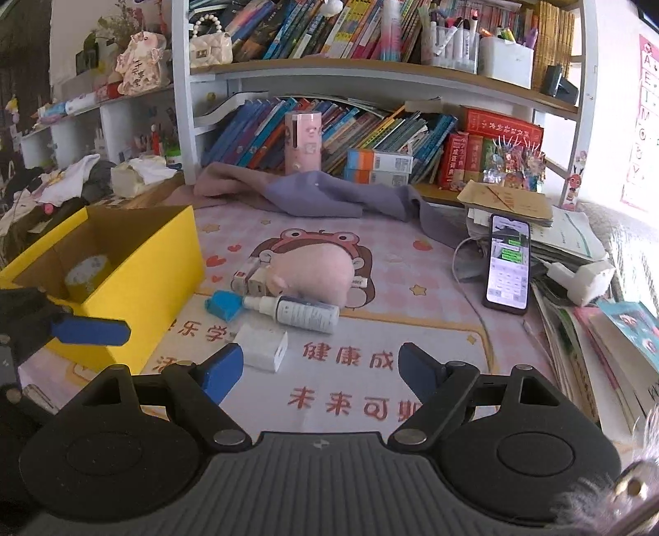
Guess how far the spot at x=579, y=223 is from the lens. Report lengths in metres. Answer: The camera is 0.451 m from the spot at x=579, y=223.
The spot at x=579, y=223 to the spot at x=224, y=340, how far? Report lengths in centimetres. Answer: It comes to 67.2 cm.
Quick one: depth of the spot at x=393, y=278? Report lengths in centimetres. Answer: Maybe 44.8 cm.
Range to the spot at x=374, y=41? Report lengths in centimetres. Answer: 52.8 cm or so.
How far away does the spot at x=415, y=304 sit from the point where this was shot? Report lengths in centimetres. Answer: The camera is 40.1 cm from the spot at x=415, y=304.
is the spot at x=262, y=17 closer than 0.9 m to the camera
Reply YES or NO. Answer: YES
